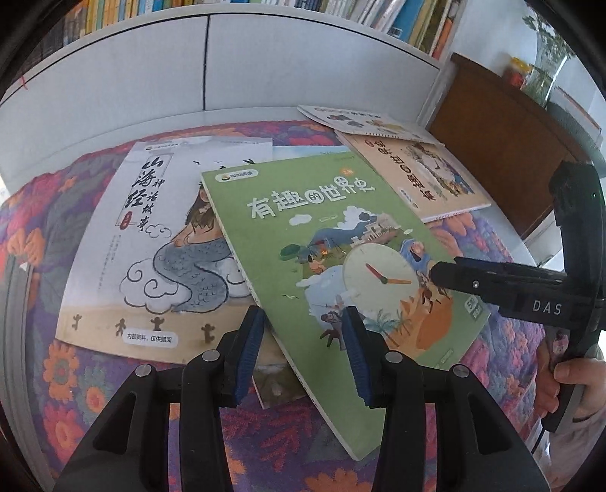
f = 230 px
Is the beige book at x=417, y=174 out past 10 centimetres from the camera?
yes
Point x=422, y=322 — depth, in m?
0.142 metres
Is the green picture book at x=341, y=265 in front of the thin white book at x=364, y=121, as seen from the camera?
yes
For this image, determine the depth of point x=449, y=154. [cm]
40.6 centimetres
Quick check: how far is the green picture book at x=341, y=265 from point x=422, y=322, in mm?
71 millimetres
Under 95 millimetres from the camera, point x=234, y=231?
no
